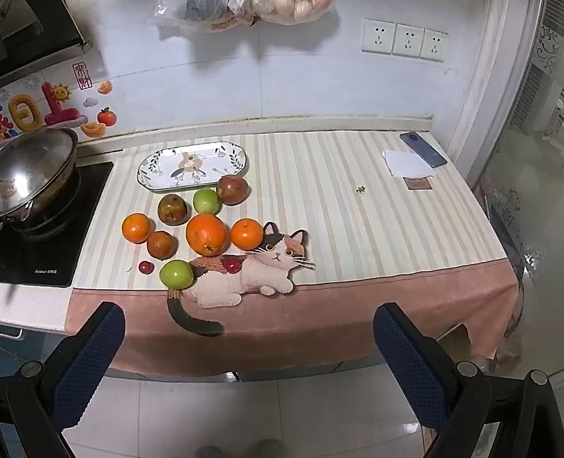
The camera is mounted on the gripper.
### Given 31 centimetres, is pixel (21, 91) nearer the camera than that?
no

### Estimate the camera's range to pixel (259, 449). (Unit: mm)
932 millimetres.

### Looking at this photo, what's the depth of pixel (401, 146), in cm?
Approximately 82.0 centimetres.

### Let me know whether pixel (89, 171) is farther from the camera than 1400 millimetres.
no

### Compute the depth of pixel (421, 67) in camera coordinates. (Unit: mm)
That's 707 millimetres.

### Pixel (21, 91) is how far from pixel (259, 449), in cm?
Close to 148.7 centimetres.

